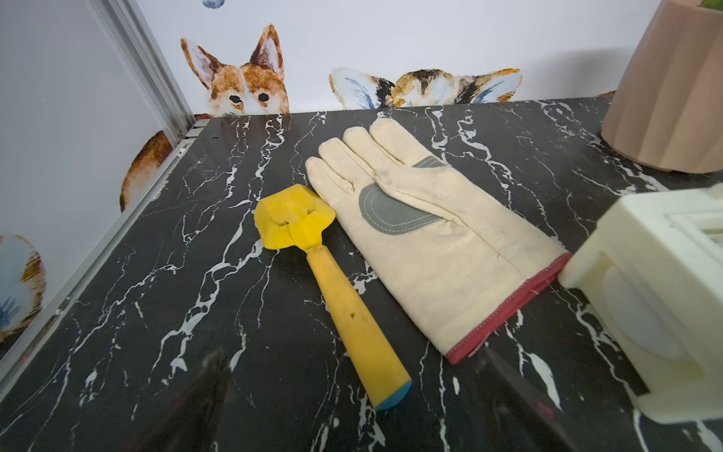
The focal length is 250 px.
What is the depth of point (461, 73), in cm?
38.1
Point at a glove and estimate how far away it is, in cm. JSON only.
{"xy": [458, 256], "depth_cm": 20.3}
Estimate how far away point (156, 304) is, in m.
0.197
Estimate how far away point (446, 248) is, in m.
0.209
